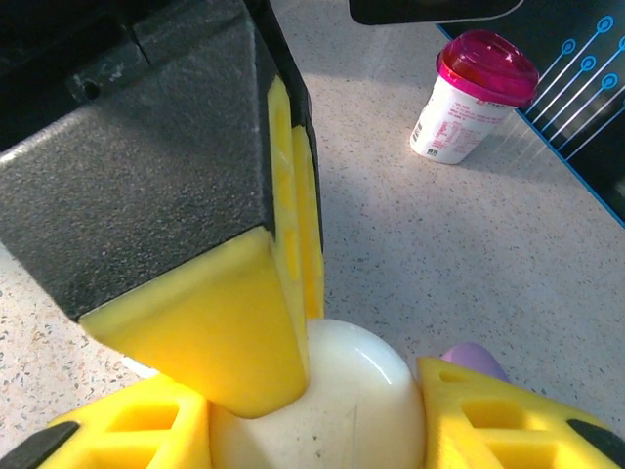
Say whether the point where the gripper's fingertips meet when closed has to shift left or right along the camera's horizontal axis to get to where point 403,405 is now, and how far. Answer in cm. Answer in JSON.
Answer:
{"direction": "right", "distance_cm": 1.7}

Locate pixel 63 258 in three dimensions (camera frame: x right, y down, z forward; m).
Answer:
(-0.040, 0.003, 0.060)

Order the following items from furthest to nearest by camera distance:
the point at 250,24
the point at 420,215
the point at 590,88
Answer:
the point at 590,88, the point at 420,215, the point at 250,24

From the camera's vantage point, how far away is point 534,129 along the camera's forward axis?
1.793 feet

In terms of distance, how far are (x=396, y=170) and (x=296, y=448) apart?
350mm

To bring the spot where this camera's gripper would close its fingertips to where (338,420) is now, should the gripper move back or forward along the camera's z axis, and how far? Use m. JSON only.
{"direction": "back", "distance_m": 0.017}

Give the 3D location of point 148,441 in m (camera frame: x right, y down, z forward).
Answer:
(-0.025, 0.031, 0.058)

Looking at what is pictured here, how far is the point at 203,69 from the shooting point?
6.0cm

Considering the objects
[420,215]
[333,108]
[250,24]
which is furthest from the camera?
[333,108]

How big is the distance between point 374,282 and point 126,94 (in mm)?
263

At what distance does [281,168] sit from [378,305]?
0.241 meters

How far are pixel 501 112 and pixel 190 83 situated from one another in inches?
14.36

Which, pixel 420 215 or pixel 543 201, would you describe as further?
pixel 543 201

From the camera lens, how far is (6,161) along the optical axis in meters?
0.062

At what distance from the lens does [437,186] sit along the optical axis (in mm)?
397

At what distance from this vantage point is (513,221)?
398 millimetres

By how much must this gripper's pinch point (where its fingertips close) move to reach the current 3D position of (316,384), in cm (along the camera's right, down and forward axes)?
(-0.1, -0.5, -1.6)

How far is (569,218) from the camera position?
0.427m

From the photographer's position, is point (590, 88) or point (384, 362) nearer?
point (384, 362)

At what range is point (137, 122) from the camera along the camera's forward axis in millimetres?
62

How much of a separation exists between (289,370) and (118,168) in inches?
1.82

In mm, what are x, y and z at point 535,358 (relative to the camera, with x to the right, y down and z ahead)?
(179, 97, 306)

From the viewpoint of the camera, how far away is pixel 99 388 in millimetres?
215

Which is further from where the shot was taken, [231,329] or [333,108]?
[333,108]

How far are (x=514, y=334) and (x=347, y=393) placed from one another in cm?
28.9

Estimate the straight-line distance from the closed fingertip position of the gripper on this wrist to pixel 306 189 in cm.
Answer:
5.1

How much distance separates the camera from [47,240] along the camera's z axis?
0.060 m
